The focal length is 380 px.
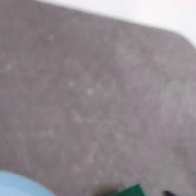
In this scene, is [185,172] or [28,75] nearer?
[28,75]

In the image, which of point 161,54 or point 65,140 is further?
point 161,54

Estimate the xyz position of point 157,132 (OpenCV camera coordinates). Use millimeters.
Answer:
(113, 64, 721)

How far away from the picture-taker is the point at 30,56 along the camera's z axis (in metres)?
0.669

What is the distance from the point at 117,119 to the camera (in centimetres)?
67.8

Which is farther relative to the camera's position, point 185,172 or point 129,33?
point 129,33

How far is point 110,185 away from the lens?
546 millimetres

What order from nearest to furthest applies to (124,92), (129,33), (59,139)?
(59,139), (124,92), (129,33)

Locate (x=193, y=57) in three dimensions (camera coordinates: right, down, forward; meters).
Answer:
(0.272, -0.114, 1.117)

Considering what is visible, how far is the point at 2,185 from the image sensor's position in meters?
0.421

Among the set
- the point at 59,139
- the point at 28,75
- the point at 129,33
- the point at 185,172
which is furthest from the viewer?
the point at 129,33

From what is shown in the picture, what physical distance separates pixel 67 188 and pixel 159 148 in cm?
24.2

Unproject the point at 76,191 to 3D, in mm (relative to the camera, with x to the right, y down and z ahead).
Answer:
(-28, 125, 500)

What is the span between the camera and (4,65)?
60.8 centimetres

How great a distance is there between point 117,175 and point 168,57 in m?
0.520

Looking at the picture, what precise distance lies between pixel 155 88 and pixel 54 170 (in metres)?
0.402

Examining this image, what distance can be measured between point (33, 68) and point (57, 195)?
0.252 metres

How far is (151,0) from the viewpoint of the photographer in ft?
3.299

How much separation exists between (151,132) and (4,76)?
287 mm

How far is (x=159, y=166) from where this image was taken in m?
0.645

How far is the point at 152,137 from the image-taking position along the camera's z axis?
69.7 centimetres

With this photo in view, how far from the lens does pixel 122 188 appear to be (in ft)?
1.823

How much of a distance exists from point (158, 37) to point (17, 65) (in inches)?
21.63
